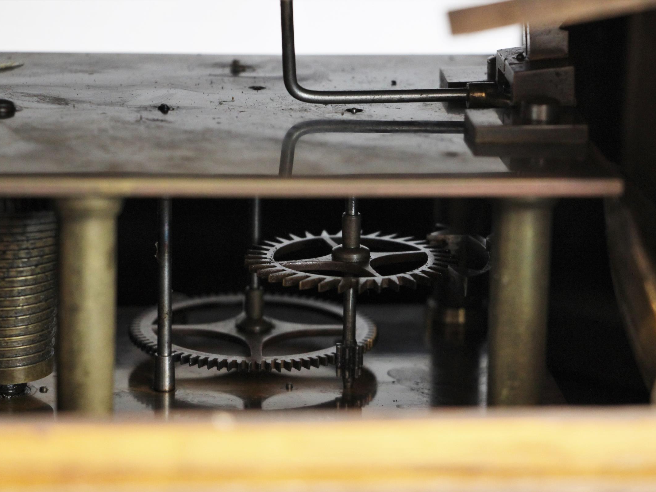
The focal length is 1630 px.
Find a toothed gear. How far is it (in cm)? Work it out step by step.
Location: (251, 340)
Edges: (129, 333), (376, 333)
Span in pixels = 376 - 129 = 247 px
Real span ~ 4.5 cm
Distance from the camera = focal length * real span / span in pixels = 1630 * 4.5 / 247 = 29.7 cm
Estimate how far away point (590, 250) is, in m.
0.306
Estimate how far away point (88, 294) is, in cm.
21.4
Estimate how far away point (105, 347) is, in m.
0.217
